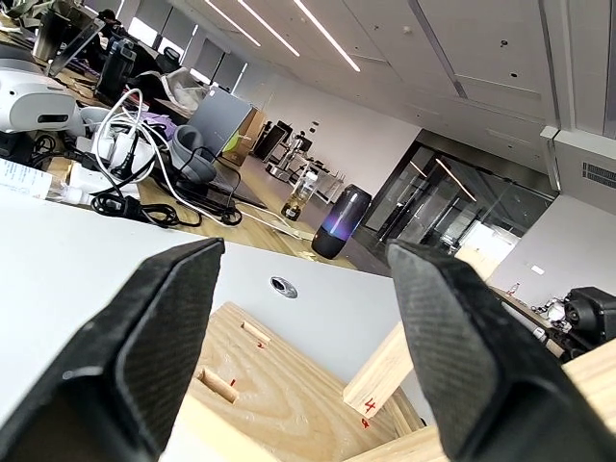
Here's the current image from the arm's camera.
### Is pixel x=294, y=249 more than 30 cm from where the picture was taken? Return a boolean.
true

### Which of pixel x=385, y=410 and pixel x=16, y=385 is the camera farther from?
pixel x=385, y=410

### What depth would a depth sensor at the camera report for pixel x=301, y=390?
28.1 cm

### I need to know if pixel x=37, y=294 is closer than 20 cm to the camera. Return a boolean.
false

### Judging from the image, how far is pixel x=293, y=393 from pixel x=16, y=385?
20.1 cm

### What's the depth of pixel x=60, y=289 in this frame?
26.1 cm

